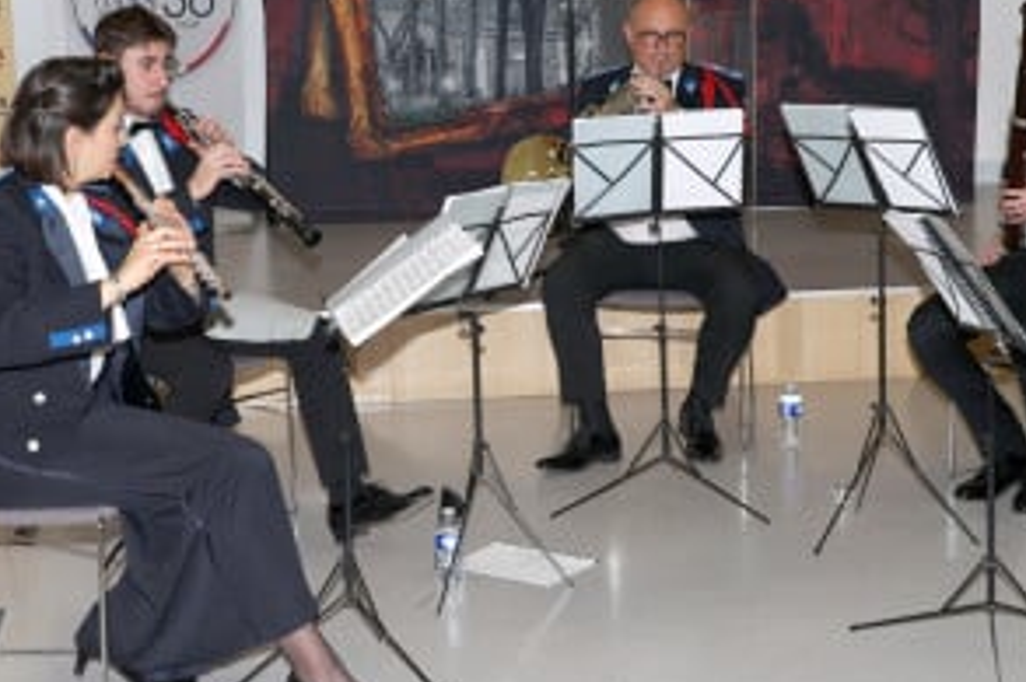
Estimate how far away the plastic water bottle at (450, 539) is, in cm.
464.1
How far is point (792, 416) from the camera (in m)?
5.955
